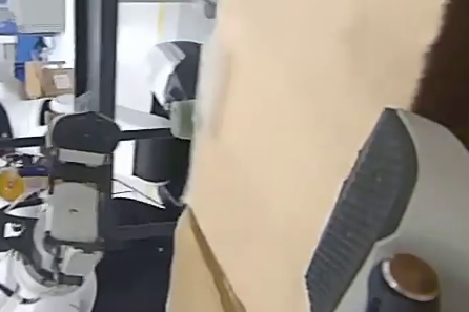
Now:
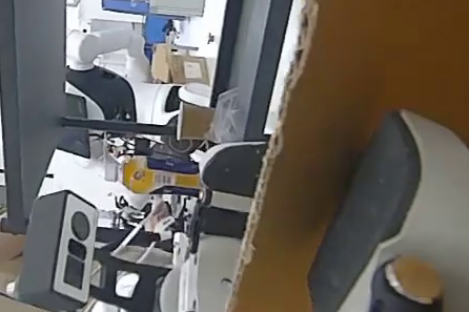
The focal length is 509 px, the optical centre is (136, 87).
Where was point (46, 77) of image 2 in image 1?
out of view
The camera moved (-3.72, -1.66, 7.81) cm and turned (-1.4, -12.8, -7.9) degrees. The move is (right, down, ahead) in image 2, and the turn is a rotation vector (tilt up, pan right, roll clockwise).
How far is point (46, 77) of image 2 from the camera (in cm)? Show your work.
Same point in image 1: out of view, so can't triangulate
Depth by eye ≈ 75.7 cm
